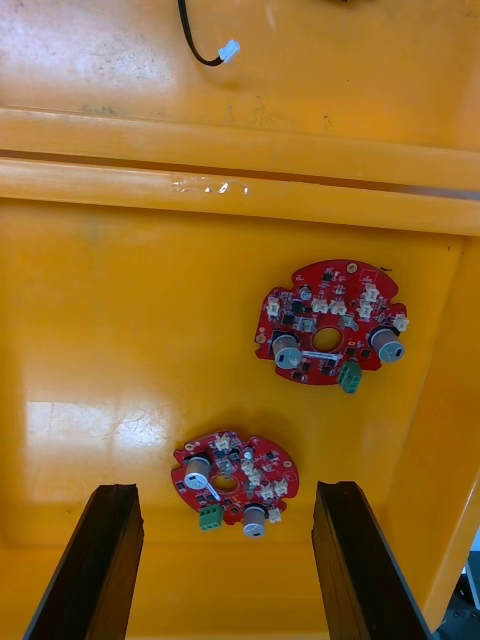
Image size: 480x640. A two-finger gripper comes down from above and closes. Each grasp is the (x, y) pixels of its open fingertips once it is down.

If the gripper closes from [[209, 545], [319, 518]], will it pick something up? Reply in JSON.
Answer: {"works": false, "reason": "misses"}

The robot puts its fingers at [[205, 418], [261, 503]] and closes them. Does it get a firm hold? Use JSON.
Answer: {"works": false, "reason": "finger_hits_object"}

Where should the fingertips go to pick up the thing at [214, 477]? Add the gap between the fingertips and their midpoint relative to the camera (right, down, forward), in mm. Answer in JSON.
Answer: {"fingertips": [[184, 497], [290, 441]], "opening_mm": 90, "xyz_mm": [4, 116, 285]}

